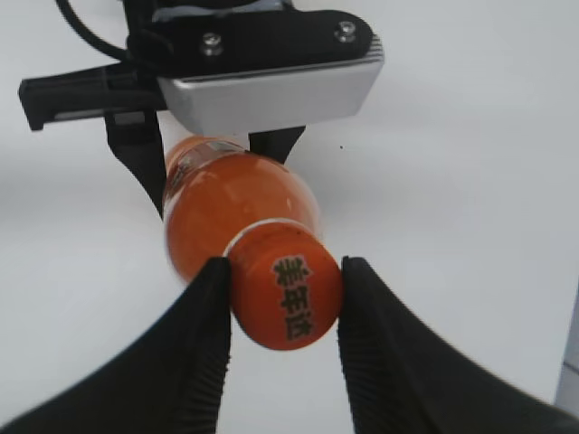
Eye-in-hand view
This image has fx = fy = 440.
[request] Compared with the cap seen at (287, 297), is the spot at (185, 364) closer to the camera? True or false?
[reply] true
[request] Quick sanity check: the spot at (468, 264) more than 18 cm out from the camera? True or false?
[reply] true
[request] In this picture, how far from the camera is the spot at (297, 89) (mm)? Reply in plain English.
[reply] From the lens, the spot at (297, 89) is about 144 mm away.
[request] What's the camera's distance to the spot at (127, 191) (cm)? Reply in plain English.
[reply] The depth of the spot at (127, 191) is 32.3 cm.
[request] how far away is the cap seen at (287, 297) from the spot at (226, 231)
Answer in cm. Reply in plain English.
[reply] Straight-line distance, the spot at (226, 231) to the cap seen at (287, 297): 3.8 cm.
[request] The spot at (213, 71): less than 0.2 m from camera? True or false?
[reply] true
